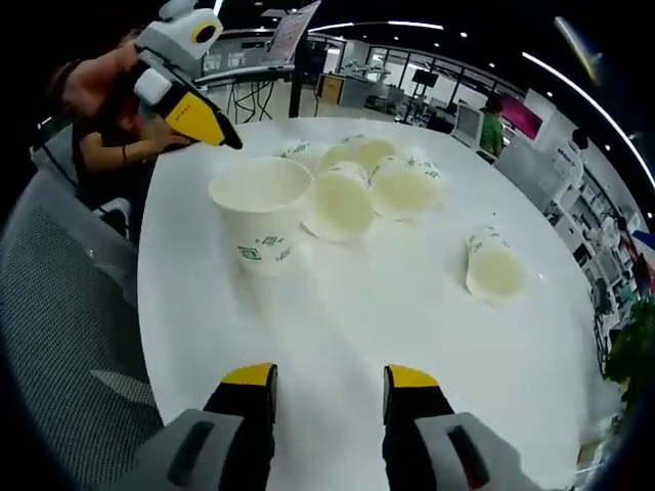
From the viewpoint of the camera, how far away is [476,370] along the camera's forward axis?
15.4cm

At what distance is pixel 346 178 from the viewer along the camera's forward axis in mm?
179

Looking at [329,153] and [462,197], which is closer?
[329,153]

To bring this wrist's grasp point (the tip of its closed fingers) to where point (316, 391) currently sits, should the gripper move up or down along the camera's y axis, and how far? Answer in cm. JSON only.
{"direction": "down", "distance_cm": 3.6}

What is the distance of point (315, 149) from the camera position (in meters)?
0.23

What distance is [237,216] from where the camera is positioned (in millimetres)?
121

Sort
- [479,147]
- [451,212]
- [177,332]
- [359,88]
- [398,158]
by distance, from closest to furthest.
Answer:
[177,332] < [398,158] < [451,212] < [479,147] < [359,88]

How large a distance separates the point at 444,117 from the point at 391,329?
4313 mm

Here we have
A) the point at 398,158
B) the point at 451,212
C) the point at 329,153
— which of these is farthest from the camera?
the point at 451,212

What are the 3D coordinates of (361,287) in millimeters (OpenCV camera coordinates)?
(30, 23, 193)

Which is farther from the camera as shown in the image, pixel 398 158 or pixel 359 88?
pixel 359 88

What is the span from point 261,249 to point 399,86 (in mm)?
5695

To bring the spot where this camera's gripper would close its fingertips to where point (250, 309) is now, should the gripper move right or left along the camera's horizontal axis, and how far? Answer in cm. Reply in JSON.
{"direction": "left", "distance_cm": 7.4}

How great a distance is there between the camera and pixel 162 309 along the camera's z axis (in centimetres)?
14.2

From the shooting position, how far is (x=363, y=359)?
0.500ft

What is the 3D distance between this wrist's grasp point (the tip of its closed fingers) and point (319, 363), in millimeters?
32

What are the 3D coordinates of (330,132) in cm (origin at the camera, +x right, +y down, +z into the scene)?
(0.3, -31.2, 44.6)

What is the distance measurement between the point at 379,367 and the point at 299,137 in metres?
0.44

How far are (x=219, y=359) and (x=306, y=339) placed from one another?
0.07m

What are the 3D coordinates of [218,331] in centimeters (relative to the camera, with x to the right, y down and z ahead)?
(-8.5, 5.4, 14.5)

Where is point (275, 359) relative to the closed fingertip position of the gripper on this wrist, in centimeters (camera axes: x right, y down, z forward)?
(-5.0, 1.5, 1.4)

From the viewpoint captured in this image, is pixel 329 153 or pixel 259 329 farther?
pixel 329 153

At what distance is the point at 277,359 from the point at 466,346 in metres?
0.18

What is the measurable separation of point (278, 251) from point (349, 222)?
0.08m

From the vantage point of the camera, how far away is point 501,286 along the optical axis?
19.1 centimetres

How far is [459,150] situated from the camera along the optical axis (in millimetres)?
668

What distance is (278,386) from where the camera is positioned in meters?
0.13
